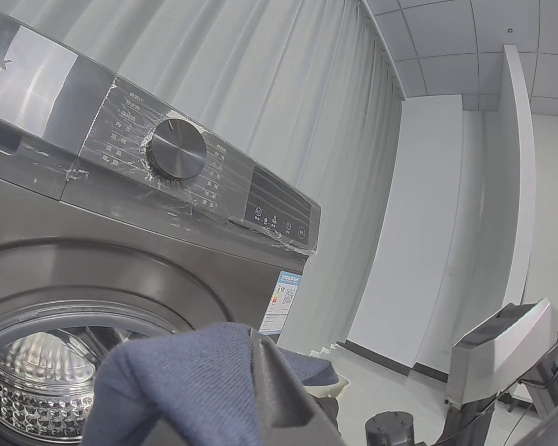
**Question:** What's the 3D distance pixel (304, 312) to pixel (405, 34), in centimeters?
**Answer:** Somewhere around 262.5 centimeters.

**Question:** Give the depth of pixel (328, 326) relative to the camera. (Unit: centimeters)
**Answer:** Somewhere near 194.0 centimeters.

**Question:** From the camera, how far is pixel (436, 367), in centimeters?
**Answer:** Roughly 200.2 centimeters from the viewpoint.

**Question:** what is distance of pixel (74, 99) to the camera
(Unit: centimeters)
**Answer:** Somewhere near 13.7 centimeters.

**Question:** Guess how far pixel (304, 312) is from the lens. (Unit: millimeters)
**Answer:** Close to 1587 millimeters.

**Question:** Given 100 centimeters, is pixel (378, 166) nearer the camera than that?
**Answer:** No

